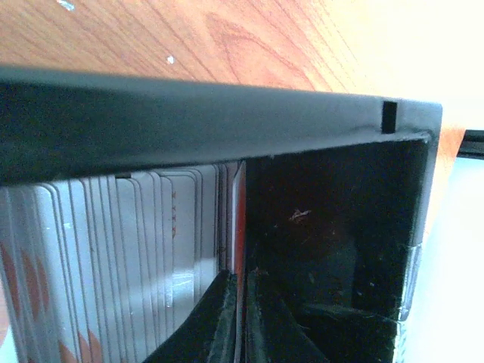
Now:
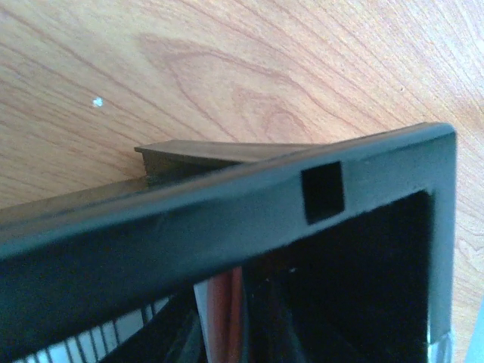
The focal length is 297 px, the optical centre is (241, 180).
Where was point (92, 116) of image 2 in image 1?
[164, 71]
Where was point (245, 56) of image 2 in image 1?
[276, 48]
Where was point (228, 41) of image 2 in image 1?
[267, 34]
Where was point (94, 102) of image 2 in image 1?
[168, 59]
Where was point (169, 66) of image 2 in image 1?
[224, 43]
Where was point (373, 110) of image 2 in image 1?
hidden
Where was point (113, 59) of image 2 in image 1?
[186, 27]
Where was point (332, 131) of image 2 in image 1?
hidden
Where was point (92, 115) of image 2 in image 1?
[165, 69]
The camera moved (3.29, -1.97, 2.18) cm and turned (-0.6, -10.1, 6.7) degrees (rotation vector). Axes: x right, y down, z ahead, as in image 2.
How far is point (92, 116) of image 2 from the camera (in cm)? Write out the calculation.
In image 1: (164, 71)
Lens distortion: small
Corrected for the turn = (164, 71) rotated by (0.6, 10.1, -6.7) degrees = (206, 78)
Parallax in x = 206 - 92 = 114 px
Pixels from centre = 206 - 241 = -35 px
Depth = (focal length * move right - pixels from centre * move ahead) / parallax = (297 * 3.29 - (-35) * 2.18) / 114 = (977.13 - (-76.3)) / 114 = 1053.43 / 114 = 9.2 cm
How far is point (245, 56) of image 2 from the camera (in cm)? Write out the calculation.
In image 1: (276, 48)
Lens distortion: small
Corrected for the turn = (276, 48) rotated by (0.6, 10.1, -6.7) degrees = (314, 33)
Parallax in x = 314 - 245 = 69 px
Pixels from centre = 314 - 241 = 73 px
Depth = (focal length * move right - pixels from centre * move ahead) / parallax = (297 * 3.29 - 73 * 2.18) / 69 = (977.13 - 159.14) / 69 = 817.99 / 69 = 11.9 cm
